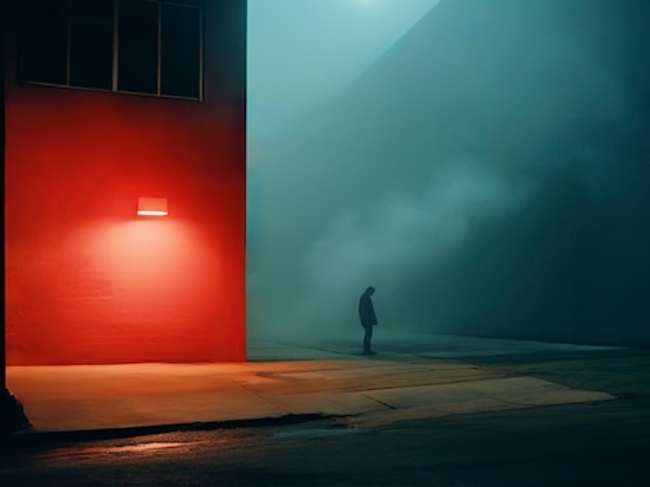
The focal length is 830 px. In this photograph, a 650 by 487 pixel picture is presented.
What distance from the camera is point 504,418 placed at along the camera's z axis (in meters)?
8.46

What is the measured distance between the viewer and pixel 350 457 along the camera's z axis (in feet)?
21.4

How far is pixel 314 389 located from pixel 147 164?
490 centimetres

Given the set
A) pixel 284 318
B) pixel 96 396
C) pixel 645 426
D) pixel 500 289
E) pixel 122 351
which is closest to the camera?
pixel 645 426

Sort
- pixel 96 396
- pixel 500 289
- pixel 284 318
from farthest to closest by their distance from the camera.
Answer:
pixel 284 318 → pixel 500 289 → pixel 96 396

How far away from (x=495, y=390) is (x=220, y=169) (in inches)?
233

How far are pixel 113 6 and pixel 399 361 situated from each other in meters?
7.67

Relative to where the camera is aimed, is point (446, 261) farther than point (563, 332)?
Yes

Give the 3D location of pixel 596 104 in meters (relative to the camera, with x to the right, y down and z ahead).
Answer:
(6.43, -3.29, 19.45)

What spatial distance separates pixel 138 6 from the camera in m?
13.5

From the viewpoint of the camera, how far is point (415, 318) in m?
27.2

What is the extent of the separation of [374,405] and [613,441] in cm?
309

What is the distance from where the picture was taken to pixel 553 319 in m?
20.6

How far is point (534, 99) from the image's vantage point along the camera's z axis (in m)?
21.8

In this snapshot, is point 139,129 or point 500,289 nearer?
point 139,129

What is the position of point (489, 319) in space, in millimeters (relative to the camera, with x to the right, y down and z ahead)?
(4642, 2155, 23229)

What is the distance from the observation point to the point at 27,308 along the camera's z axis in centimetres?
1239

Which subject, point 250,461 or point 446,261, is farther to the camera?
point 446,261

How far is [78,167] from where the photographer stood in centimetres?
1279

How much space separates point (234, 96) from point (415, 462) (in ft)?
29.2

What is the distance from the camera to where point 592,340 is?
19173mm

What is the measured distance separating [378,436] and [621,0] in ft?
48.2

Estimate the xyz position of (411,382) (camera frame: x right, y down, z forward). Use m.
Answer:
(1.18, 1.89, 11.22)
